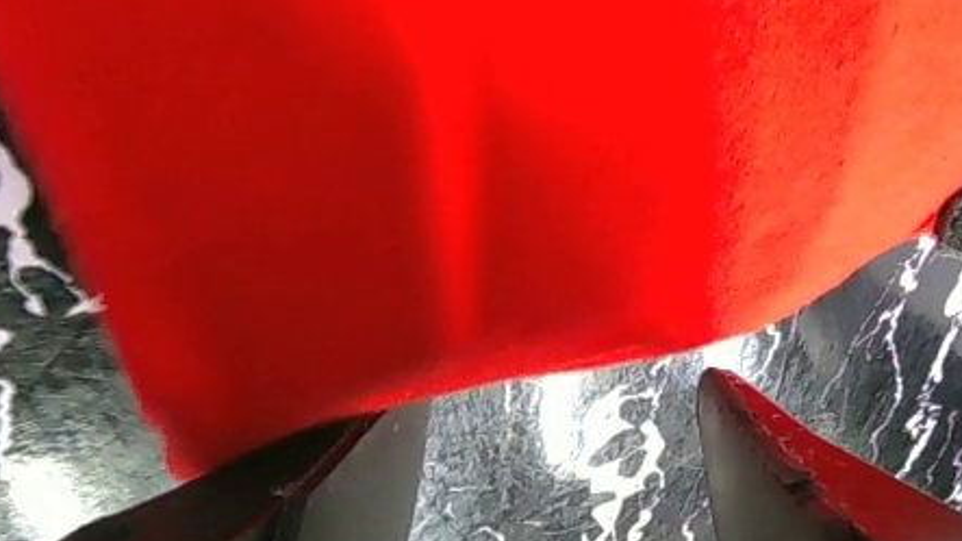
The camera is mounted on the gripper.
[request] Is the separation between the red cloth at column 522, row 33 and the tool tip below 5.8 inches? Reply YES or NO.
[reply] YES.
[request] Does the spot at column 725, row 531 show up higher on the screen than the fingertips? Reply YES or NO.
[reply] NO.
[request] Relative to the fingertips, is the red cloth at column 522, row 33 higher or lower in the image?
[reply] Higher.
